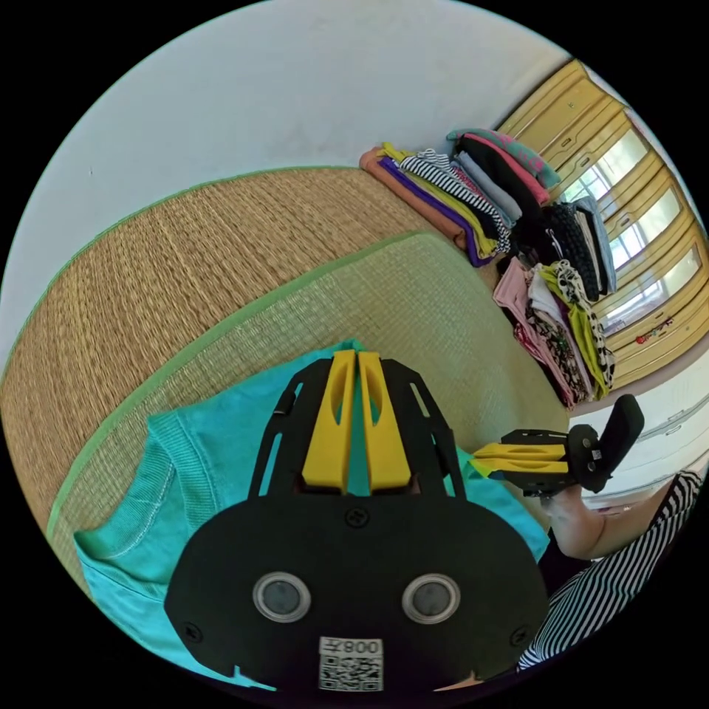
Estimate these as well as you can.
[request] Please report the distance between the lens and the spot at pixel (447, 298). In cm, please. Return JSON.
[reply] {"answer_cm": 39.5}
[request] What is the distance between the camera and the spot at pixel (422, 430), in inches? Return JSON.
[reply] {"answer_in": 3.0}
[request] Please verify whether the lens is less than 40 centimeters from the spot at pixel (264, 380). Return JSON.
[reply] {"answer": true}
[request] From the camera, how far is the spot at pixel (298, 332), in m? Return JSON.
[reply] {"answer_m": 0.236}
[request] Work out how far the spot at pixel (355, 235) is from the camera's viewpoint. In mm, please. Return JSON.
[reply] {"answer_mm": 349}
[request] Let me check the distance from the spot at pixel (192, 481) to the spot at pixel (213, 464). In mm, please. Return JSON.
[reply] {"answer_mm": 31}
